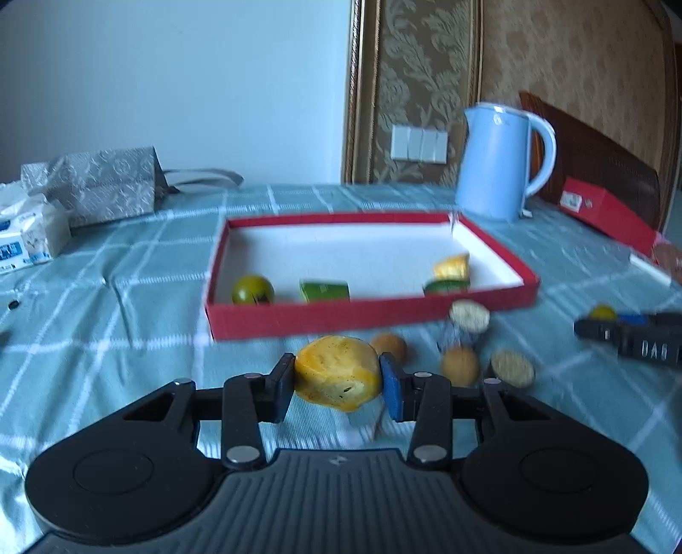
distance from camera to the yellow fruit at x=339, y=377? ~4.8 in
Pixel x=180, y=37 is how far from the camera? ~20.6 in
How far off is pixel x=123, y=154 from whoever took this picture? ~16.1 in
Please report the distance between the lens and pixel x=188, y=90. ~23.5 in
